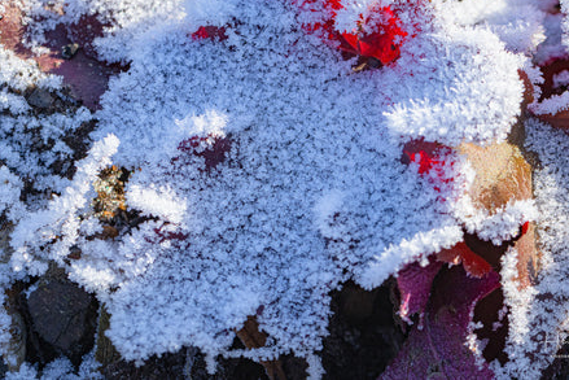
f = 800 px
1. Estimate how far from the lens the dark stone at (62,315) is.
151 millimeters
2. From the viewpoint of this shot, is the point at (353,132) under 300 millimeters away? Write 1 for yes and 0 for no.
1
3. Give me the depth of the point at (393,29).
154 millimeters
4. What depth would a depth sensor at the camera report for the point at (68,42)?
170 millimeters
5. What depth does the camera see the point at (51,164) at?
158 millimeters
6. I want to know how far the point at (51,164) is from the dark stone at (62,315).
30 millimeters
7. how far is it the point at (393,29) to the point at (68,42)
70 millimeters
